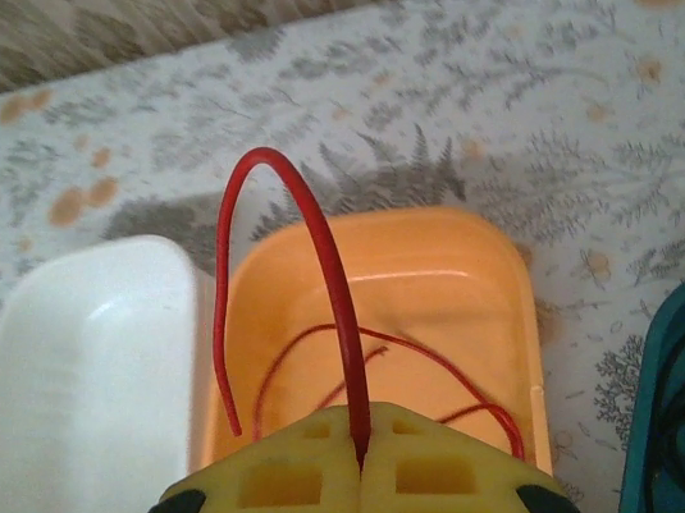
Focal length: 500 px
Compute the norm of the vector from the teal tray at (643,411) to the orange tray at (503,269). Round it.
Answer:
Approx. 3 inches.
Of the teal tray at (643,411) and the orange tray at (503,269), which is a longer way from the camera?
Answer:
The orange tray.
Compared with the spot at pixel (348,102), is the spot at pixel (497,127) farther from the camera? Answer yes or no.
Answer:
No.
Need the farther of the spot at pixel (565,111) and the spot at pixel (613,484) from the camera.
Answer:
The spot at pixel (565,111).
